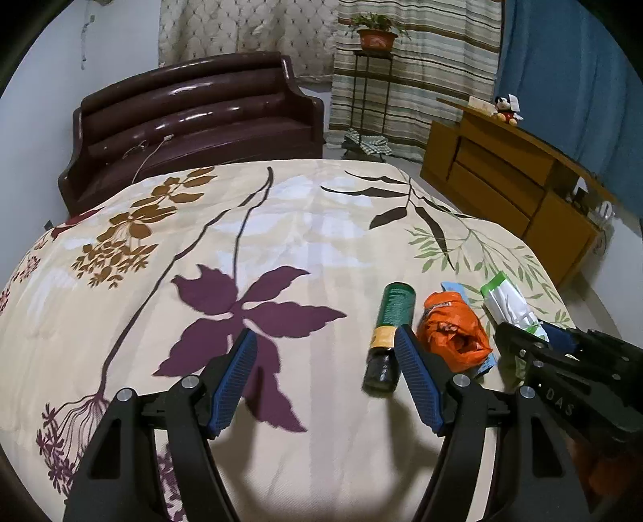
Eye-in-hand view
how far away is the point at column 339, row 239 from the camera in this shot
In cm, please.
Approximately 21.9 centimeters.
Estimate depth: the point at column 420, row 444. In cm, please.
Depth: 10.4 centimeters.
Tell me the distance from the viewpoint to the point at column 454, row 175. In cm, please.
Estimated at 140.4 centimeters.
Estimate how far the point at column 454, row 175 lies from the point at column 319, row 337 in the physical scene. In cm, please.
166.8 centimeters or so.
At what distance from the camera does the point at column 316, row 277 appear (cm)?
About 18.5 centimeters from the camera.
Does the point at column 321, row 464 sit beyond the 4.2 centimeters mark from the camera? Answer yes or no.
Yes.
